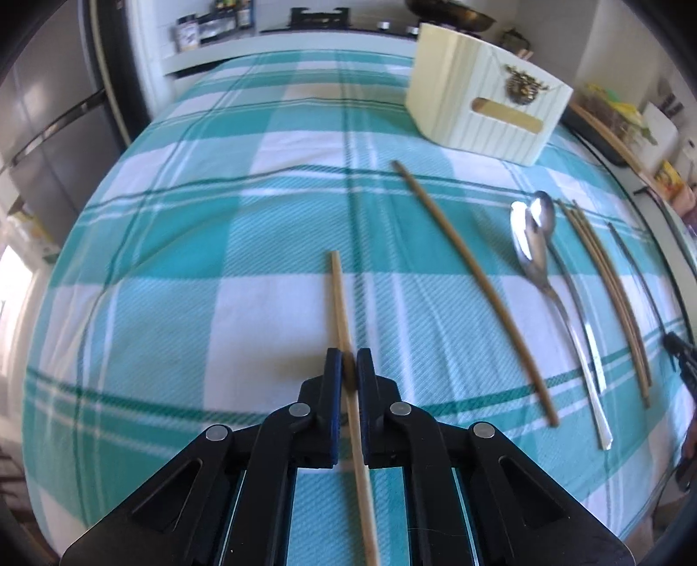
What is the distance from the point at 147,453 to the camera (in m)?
0.091

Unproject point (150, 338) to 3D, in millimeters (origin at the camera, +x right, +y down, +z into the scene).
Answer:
(-112, 29, 122)

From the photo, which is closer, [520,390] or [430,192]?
[520,390]

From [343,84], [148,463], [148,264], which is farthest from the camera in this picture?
[343,84]

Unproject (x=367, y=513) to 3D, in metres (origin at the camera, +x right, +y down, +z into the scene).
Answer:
(0.010, 0.102, 0.090)

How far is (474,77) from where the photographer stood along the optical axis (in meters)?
0.166

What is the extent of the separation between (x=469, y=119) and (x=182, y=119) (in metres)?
0.348

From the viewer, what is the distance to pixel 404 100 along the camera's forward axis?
301mm

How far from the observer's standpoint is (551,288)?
0.159m

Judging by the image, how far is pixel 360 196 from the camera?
0.613 ft

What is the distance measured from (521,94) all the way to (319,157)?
21.1 cm

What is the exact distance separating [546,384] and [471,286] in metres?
0.082

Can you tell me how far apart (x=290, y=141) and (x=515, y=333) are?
0.240m

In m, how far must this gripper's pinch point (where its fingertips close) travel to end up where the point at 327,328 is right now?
0.018

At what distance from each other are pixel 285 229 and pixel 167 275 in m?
0.082

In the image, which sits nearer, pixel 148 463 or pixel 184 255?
pixel 148 463

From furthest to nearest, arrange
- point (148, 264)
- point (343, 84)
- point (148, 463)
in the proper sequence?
point (343, 84), point (148, 264), point (148, 463)

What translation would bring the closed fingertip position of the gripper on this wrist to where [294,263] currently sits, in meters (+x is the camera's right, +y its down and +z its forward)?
(-0.030, -0.049, 0.024)

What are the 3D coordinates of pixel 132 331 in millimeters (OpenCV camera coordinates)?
(-128, 26, 122)

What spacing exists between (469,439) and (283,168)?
213 mm

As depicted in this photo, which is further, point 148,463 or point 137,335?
point 137,335

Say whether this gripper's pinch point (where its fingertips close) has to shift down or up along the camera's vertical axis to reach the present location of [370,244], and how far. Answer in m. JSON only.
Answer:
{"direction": "up", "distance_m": 0.062}

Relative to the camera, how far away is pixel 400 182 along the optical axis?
0.657ft

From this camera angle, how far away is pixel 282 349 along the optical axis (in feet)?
0.423

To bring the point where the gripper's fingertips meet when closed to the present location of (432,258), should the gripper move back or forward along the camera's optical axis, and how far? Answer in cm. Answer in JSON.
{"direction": "forward", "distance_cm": 3.3}

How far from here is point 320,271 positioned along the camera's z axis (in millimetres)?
153

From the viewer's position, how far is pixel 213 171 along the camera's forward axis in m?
0.195
